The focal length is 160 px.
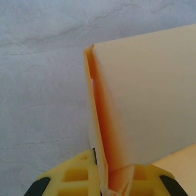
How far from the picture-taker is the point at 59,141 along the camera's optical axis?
144 mm

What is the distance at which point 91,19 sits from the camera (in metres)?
0.188

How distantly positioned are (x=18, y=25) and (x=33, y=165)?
143 millimetres

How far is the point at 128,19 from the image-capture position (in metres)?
0.195

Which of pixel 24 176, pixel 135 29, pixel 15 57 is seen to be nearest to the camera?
pixel 24 176

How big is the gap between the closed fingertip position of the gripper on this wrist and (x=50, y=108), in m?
0.080

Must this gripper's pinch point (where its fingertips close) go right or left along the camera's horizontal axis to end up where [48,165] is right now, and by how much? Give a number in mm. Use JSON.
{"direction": "left", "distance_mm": 46}

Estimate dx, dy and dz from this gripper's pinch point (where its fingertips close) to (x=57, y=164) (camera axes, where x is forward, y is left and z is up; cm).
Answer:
(4.5, 3.9, -2.1)

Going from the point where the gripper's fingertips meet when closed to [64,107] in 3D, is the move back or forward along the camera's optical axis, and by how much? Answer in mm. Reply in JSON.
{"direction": "forward", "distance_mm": 60}

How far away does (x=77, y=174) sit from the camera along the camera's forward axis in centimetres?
7.0

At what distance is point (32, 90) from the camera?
0.506ft

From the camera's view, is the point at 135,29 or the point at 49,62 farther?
the point at 135,29

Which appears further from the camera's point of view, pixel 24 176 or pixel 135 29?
pixel 135 29

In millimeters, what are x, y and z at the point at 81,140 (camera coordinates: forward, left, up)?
(146, 15, -39)

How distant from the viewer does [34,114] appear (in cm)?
14.8

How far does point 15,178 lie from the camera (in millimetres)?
131

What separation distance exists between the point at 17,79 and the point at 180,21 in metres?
0.210

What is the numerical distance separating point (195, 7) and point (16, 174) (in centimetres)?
29.1

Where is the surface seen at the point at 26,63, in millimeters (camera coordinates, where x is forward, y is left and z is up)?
(162, 71, 34)

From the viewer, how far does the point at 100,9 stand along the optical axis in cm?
19.5

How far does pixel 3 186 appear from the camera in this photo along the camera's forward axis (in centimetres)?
12.8

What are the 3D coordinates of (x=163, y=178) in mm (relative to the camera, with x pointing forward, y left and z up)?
(59, -25, -30)

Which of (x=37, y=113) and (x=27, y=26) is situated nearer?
(x=37, y=113)

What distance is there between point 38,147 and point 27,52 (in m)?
0.095

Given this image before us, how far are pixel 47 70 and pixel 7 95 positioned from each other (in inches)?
1.71

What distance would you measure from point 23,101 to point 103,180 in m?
0.117

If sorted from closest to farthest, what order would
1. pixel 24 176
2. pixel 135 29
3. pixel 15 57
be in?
pixel 24 176 → pixel 15 57 → pixel 135 29
